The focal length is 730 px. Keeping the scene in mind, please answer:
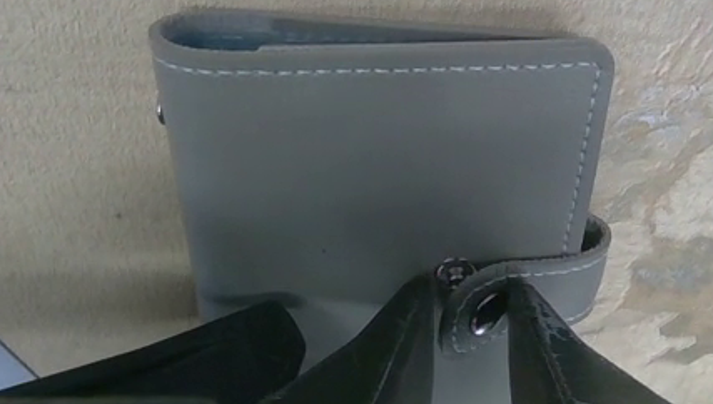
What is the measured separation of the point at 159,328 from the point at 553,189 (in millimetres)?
98

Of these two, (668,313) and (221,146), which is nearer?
(221,146)

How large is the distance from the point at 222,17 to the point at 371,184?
3.9 cm

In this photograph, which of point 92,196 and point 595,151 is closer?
point 595,151

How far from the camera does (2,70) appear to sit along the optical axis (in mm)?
138

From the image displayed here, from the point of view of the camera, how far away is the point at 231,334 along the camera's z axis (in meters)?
0.141

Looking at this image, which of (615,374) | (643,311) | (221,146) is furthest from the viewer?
(643,311)

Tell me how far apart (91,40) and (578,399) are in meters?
0.102

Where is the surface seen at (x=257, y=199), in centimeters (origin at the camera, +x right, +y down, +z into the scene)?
(-1.7, -0.1, 13.8)

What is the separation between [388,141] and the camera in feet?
0.427

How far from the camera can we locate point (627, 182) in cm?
15.2

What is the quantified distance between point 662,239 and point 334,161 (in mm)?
82

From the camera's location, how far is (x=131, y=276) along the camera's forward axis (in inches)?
6.62

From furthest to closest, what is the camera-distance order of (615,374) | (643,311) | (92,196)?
(643,311)
(92,196)
(615,374)

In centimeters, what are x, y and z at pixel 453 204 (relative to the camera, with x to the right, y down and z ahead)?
(1.9, 0.0, 13.9)

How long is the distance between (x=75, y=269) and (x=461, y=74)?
0.096 m

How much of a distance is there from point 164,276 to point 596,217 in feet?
0.315

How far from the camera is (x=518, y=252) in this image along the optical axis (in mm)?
146

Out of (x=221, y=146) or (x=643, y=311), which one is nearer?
(x=221, y=146)

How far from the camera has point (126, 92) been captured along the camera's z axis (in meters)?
0.140

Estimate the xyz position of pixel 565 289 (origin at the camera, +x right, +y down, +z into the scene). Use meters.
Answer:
(0.044, 0.019, 0.149)

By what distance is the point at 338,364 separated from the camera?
98mm

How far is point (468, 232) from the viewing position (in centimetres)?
14.3
